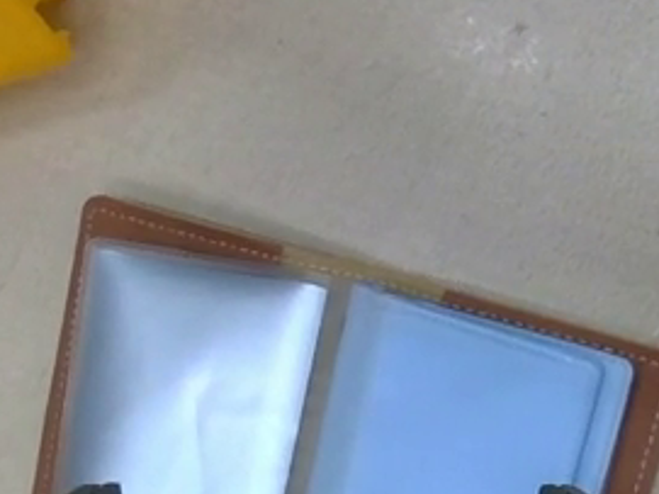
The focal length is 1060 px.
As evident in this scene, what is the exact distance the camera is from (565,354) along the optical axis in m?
0.237

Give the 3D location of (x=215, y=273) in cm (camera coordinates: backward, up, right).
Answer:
(-26.0, -0.7, -2.8)

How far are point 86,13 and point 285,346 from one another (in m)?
0.110

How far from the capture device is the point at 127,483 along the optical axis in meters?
0.268

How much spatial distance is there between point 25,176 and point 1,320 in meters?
0.043

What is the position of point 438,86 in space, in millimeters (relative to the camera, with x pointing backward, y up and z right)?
(-255, 38, 26)

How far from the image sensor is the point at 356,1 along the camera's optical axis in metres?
0.263

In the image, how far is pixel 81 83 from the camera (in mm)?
297

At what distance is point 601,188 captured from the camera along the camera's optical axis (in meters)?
0.240

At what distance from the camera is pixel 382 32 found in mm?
260

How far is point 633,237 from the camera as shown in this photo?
23.8 centimetres

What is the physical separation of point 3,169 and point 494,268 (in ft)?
0.487

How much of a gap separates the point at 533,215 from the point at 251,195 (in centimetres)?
7.4

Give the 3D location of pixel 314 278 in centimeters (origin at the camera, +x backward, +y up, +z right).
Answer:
(-26.9, -0.8, -0.4)

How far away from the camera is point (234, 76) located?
27.7 centimetres

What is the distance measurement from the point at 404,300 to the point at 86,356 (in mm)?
81

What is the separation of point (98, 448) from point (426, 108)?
0.386ft

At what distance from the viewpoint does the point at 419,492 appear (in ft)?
0.826
